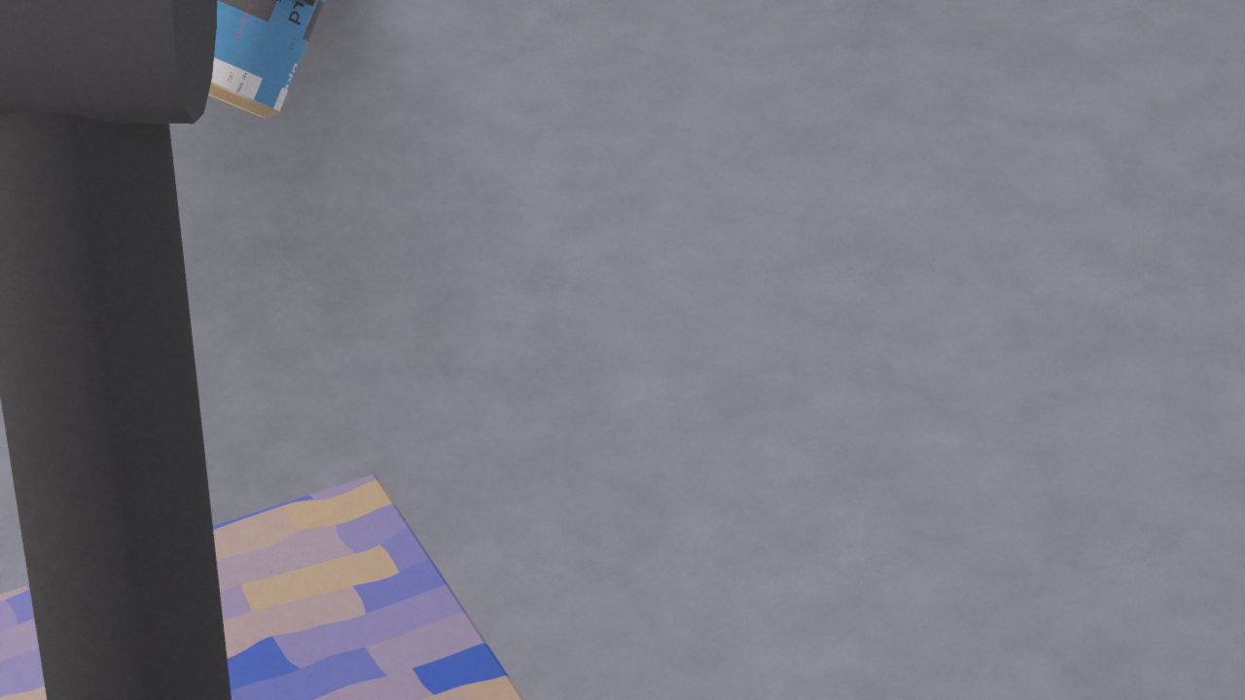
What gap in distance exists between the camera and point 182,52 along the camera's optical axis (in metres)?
1.01

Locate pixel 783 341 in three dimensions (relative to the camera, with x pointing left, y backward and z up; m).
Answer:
(-0.150, -3.055, 0.008)

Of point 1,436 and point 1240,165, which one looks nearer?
point 1,436

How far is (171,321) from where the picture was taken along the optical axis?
3.591 ft

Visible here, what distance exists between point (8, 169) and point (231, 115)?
2.33m

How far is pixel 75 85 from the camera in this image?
1.01 metres

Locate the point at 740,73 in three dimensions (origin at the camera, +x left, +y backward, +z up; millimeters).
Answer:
(-123, -3402, 288)

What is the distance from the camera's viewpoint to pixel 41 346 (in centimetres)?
108.0

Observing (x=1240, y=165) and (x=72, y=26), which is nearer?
(x=72, y=26)

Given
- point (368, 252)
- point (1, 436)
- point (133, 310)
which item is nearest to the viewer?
point (133, 310)

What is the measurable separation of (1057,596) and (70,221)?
1.83 m

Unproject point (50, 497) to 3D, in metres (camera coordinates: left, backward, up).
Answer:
(0.196, -1.121, -0.051)

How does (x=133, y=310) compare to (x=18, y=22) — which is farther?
(x=133, y=310)

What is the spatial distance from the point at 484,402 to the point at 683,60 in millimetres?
587

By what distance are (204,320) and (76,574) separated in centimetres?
196.4

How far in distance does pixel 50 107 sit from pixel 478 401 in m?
1.98

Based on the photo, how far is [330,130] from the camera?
3329 mm

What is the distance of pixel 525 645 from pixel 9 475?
1.693 feet

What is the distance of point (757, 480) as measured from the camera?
2.90 metres

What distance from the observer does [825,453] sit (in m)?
2.93

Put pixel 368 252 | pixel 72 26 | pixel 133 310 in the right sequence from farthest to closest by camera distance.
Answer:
pixel 368 252, pixel 133 310, pixel 72 26

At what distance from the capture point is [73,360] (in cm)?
108.1

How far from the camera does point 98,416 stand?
1.09 meters
